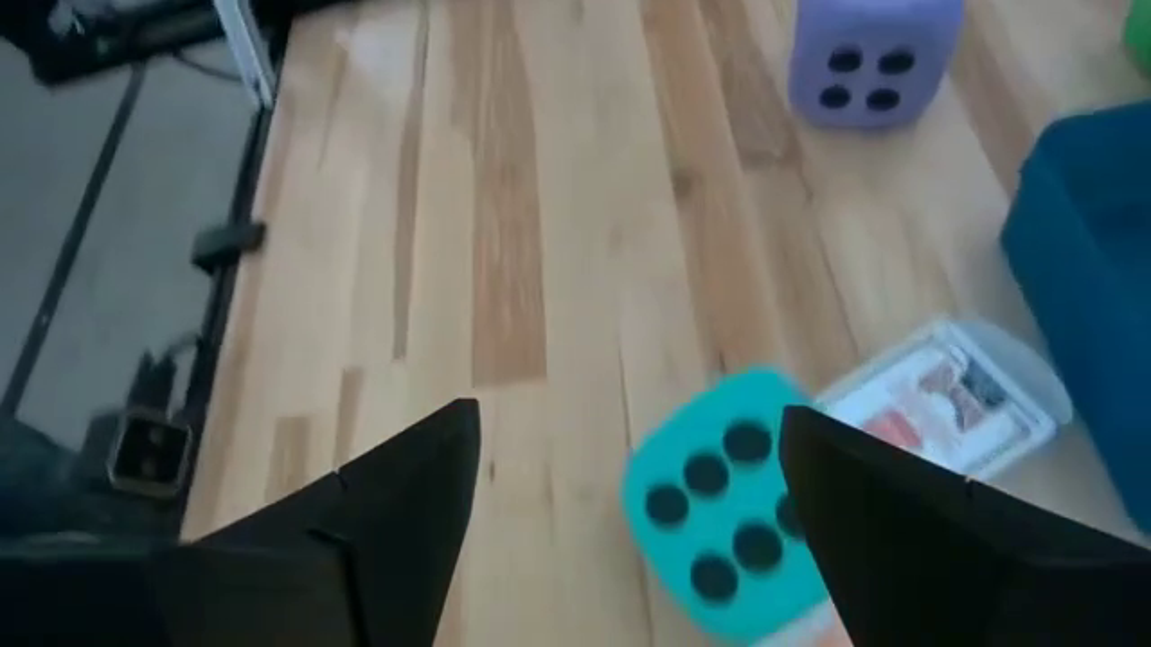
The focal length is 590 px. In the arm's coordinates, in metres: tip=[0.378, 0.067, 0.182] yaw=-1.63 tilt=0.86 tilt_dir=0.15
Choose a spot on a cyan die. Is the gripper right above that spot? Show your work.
Cyan die: at (731, 504)
Spot straight below the gripper: (680, 521)
Gap right in the image ≈ 0.018 m
Gap up in the image ≈ 0.004 m
Image right, in the arm's axes = (cos(yaw), sin(yaw)) = (cos(-1.63), sin(-1.63)) = (-0.059, -0.998)
Image up, in the arm's axes = (-sin(yaw), cos(yaw)) = (0.998, -0.059)
Move = gap right * image right + gap up * image up = 0.018 * (-0.059, -0.998) + 0.004 * (0.998, -0.059) = (0.003, -0.018) m
Goal = tip + move = (0.378, 0.067) + (0.003, -0.018) = (0.381, 0.049) m
Length of the move = sqrt(0.003^2 + (-0.018)^2) = 0.018 m
Lined up (within 0.02 m)? 0.018 < 0.02, so yes
